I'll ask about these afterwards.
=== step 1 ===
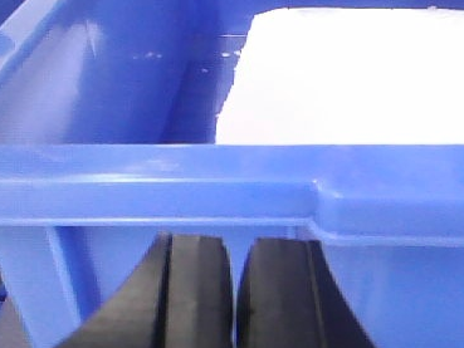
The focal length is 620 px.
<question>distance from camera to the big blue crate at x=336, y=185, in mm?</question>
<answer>142</answer>
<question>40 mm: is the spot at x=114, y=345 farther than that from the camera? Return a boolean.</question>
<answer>true</answer>
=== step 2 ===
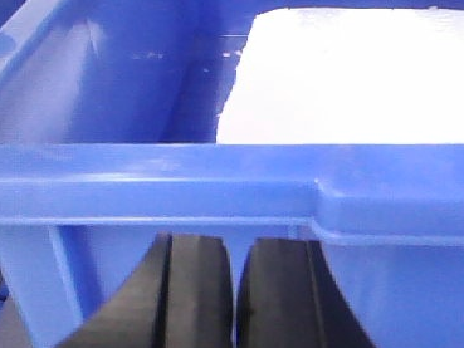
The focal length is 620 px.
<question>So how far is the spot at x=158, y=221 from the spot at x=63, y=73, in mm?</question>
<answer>119</answer>
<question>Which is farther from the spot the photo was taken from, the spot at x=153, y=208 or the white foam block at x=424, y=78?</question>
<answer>white foam block at x=424, y=78</answer>
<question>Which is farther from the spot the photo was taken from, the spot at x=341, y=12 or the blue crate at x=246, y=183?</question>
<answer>spot at x=341, y=12</answer>
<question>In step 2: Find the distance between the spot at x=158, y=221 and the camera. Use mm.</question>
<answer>153</answer>
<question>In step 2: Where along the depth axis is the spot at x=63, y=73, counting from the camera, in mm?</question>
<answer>248</answer>
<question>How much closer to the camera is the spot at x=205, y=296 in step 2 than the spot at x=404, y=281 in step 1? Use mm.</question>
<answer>80</answer>
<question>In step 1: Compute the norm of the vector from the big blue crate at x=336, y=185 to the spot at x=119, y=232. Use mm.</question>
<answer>65</answer>
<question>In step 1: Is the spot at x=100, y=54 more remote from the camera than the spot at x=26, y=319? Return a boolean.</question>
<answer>true</answer>
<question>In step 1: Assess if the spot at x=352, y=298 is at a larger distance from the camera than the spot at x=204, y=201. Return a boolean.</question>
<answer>true</answer>
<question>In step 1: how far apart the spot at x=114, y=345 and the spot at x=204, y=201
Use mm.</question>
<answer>69</answer>
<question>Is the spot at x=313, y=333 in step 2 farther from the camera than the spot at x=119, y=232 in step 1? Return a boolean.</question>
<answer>false</answer>
